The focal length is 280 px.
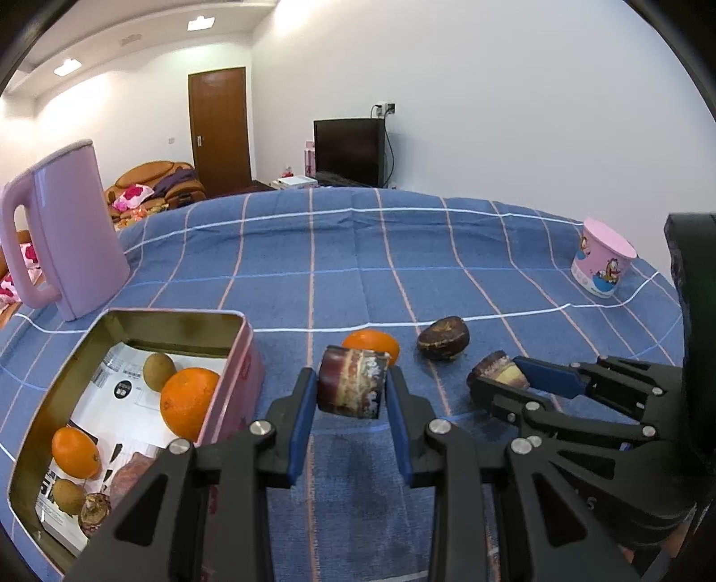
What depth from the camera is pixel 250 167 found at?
3.743 metres

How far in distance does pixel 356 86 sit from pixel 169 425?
2053 mm

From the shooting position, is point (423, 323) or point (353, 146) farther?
point (353, 146)

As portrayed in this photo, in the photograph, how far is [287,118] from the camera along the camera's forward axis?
2386mm

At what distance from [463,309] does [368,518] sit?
197 mm

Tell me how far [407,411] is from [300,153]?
2.836 meters

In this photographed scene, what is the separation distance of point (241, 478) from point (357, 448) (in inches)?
3.85

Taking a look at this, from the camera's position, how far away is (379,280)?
27.9cm

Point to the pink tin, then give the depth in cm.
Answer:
[232, 384], 13.0 cm

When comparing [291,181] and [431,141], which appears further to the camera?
[291,181]

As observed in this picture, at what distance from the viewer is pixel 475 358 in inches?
7.71

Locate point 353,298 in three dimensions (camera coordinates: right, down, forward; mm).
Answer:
(3, -7, 254)

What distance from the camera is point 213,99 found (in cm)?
273.2

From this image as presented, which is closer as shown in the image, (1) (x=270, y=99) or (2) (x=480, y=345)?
(2) (x=480, y=345)

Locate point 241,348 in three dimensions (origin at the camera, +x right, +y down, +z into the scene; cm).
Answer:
(-6.2, 2.4, 14.7)

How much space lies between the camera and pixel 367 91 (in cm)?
138.5

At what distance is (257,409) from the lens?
0.160 meters

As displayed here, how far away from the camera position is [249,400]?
0.151 m
